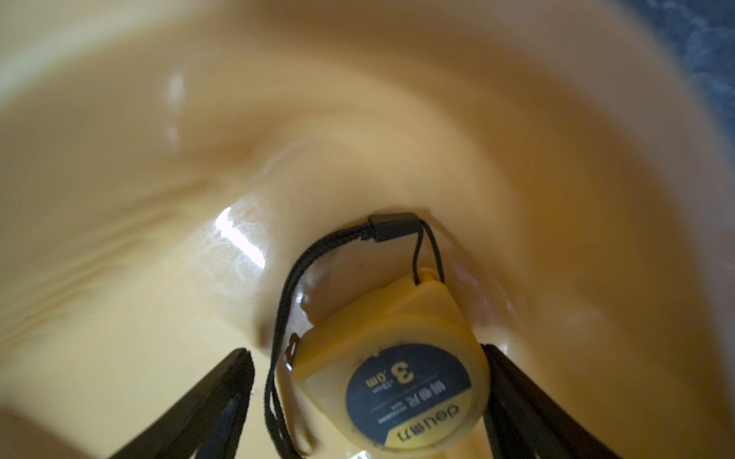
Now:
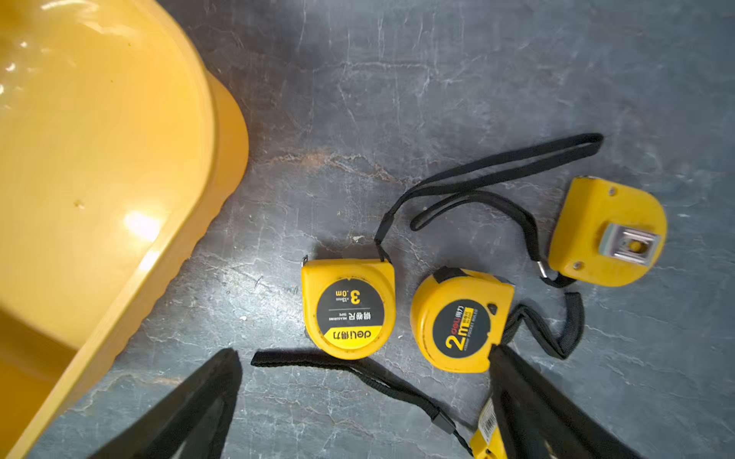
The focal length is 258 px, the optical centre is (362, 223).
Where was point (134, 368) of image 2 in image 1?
out of view
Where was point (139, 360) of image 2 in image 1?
out of view
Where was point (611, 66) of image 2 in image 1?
out of view
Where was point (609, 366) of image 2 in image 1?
out of view
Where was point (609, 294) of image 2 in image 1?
out of view
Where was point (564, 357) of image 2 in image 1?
out of view
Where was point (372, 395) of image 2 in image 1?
out of view
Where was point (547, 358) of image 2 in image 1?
out of view
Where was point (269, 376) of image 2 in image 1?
out of view
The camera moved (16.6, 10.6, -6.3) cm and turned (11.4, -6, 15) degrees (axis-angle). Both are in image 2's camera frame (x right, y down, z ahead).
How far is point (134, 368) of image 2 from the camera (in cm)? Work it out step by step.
Same point in image 1: out of view, so can't triangulate
Depth by eye ≈ 18.2 cm
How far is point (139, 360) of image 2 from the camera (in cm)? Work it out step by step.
Same point in image 1: out of view, so can't triangulate
Depth by eye ≈ 18.2 cm
